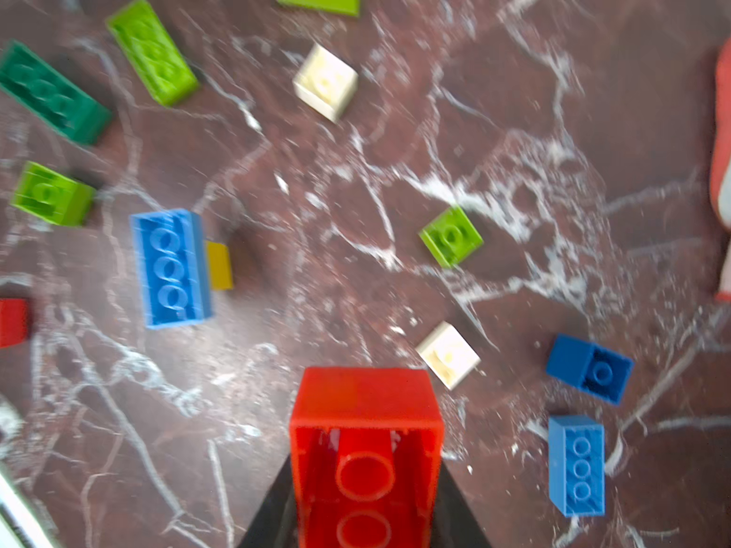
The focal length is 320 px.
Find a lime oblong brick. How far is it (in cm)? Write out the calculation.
Pixel: (140, 34)
Edge pixels: (133, 66), (172, 40)
Size in pixels = sqrt((172 - 133)**2 + (66 - 40)**2) = 47 px
Physical size ~ 3.4 cm
Depth = focal length * physical size / size in pixels = 320 * 3.4 / 47 = 23.1 cm
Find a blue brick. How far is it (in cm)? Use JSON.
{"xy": [166, 232], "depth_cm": 19.6}
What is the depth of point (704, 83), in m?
0.267
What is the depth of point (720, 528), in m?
0.274
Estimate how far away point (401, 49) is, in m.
0.256
